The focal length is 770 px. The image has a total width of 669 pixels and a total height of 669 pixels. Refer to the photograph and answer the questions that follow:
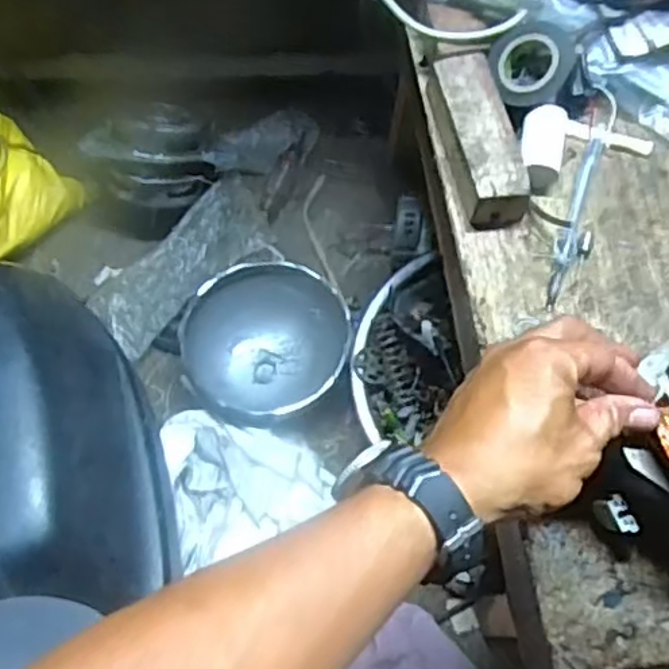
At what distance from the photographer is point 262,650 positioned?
291mm

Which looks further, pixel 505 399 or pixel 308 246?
pixel 308 246

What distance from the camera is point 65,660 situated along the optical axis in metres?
0.27

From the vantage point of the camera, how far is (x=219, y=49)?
0.93 m

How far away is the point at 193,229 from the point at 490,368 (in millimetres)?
535

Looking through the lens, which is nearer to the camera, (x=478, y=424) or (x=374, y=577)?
(x=374, y=577)

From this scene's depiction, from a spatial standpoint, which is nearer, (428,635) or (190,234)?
(428,635)

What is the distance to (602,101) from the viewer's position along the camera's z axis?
59.5cm

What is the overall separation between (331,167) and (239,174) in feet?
0.42

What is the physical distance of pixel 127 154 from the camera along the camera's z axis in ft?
2.70

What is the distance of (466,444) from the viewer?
37.3 cm

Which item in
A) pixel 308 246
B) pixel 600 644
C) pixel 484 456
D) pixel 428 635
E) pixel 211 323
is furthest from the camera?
pixel 308 246

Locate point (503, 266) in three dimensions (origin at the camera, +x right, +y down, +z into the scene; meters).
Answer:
(0.117, -0.048, 0.555)

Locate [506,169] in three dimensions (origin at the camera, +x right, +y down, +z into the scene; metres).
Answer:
(0.117, -0.114, 0.545)

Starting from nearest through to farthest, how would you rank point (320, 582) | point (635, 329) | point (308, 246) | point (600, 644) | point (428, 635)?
point (320, 582)
point (600, 644)
point (635, 329)
point (428, 635)
point (308, 246)

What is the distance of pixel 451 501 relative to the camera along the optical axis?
349mm

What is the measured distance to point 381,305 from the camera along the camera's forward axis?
79.1 cm

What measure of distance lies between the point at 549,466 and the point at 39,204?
69.5cm

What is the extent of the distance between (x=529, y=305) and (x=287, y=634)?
0.32 m

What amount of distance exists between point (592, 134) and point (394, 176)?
388 millimetres

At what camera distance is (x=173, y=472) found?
0.71 m

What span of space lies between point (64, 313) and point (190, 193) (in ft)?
0.96

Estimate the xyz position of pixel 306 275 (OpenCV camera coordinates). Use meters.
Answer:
(-0.031, -0.063, 0.827)
